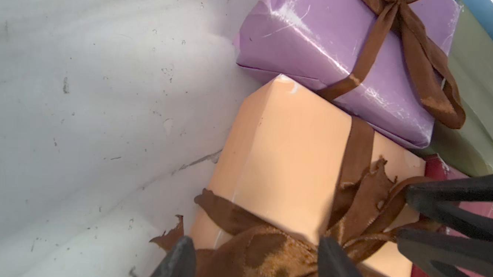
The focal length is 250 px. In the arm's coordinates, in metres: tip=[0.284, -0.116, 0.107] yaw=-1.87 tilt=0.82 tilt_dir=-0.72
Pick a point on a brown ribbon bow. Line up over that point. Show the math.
Brown ribbon bow: pixel (257, 259)
Where the gripper would land: (244, 240)
Gap right in the picture: about 0.006 m
Gap up in the picture: about -0.008 m
Picture right, in the arm's axes = (cos(yaw), sin(yaw)) = (cos(-1.87), sin(-1.87)) = (-0.295, -0.956)
Picture up, in the arm's axes = (-sin(yaw), cos(yaw)) = (0.956, -0.295)
Move = gap right * picture right + gap up * picture up = 0.006 * (-0.295, -0.956) + (-0.008) * (0.956, -0.295) = (-0.009, -0.003) m
New position = tip + move = (0.284, -0.116) + (-0.009, -0.003) = (0.275, -0.119) m
Length of the move = sqrt((-0.009)^2 + (-0.003)^2) = 0.009 m
Lined up to begin with (within 0.02 m)? 0.009 < 0.02, so yes
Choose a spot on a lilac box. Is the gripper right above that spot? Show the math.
Lilac box: pixel (326, 45)
Where the gripper would land: (244, 240)
Gap right in the picture: about 0.044 m
Gap up in the picture: about 0.094 m
Picture right, in the arm's axes = (cos(yaw), sin(yaw)) = (cos(-1.87), sin(-1.87)) = (-0.295, -0.956)
Picture up, in the arm's axes = (-sin(yaw), cos(yaw)) = (0.956, -0.295)
Move = gap right * picture right + gap up * picture up = 0.044 * (-0.295, -0.956) + 0.094 * (0.956, -0.295) = (0.077, -0.070) m
New position = tip + move = (0.284, -0.116) + (0.077, -0.070) = (0.361, -0.186) m
Length of the move = sqrt(0.077^2 + (-0.070)^2) = 0.104 m
Lined up (within 0.02 m)? 0.104 >= 0.02, so no
